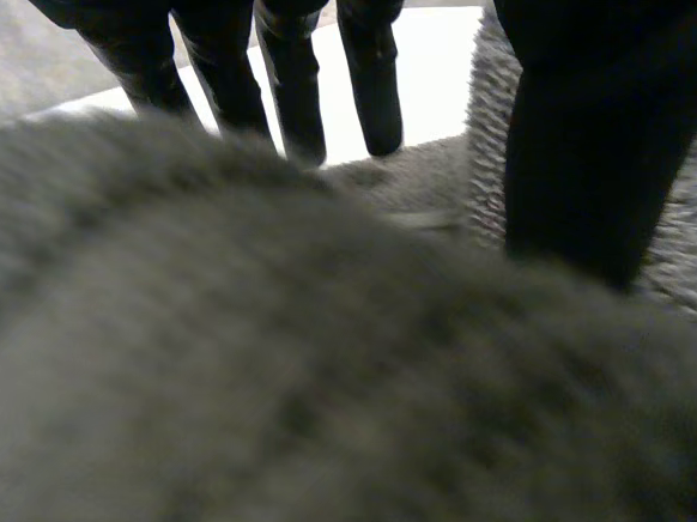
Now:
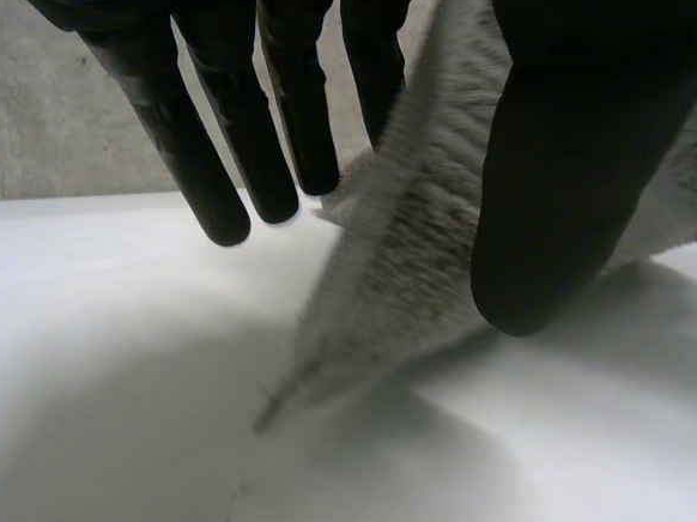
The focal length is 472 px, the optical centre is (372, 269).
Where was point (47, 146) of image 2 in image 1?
[32, 51]
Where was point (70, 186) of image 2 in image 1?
[67, 89]
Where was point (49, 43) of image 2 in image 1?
out of view
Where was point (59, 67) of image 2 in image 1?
out of view
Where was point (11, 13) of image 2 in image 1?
out of view
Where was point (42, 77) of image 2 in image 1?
out of view
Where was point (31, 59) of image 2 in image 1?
out of view
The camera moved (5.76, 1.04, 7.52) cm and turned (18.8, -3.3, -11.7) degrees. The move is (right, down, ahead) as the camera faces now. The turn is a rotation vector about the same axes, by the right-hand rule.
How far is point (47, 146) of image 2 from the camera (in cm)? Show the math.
Same point in image 1: (32, 51)
Lens distortion: small
Corrected for the turn = (32, 51) rotated by (-18.8, 3.3, 11.7) degrees = (133, 171)
Parallax in x = 133 - 47 = 86 px
Pixels from centre = 133 - 372 = -239 px
Depth = (focal length × move right - pixels from centre × move ahead) / parallax = (472 × 5.76 - (-239) × 7.52) / 86 = (2718.72 - (-1797.28)) / 86 = 4516 / 86 = 52.5 cm
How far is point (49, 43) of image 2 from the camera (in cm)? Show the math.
Same point in image 1: out of view, so can't triangulate
Estimated depth ≈ 49.8 cm
